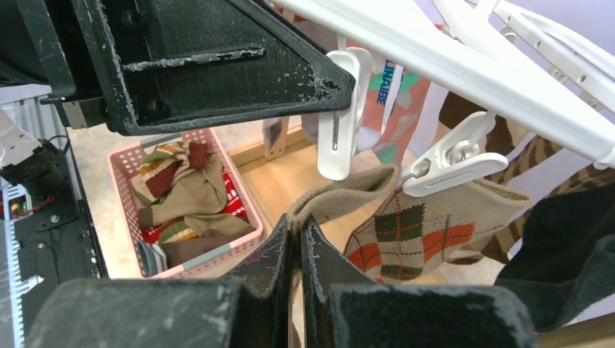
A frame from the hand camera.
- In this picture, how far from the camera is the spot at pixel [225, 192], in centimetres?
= 63.4
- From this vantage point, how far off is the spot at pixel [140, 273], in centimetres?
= 48.4
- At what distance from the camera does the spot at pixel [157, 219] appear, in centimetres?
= 58.2
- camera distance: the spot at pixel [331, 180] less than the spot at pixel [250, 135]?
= Yep.
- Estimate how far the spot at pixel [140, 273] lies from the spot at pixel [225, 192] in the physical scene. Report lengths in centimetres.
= 21.4
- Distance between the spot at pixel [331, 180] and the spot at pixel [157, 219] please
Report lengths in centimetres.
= 53.5
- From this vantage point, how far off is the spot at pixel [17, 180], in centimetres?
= 54.3
